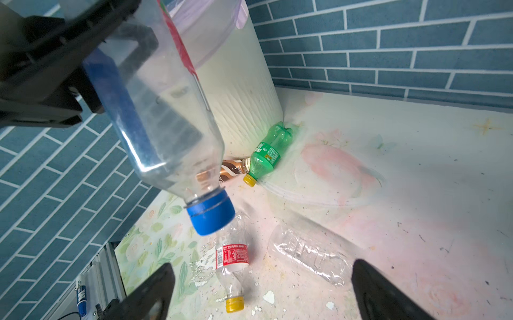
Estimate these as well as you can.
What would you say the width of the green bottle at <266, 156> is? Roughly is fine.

About 58 millimetres

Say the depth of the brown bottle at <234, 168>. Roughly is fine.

About 463 millimetres

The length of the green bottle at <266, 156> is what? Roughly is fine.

About 152 millimetres

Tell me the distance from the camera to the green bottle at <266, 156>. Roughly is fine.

About 409 millimetres

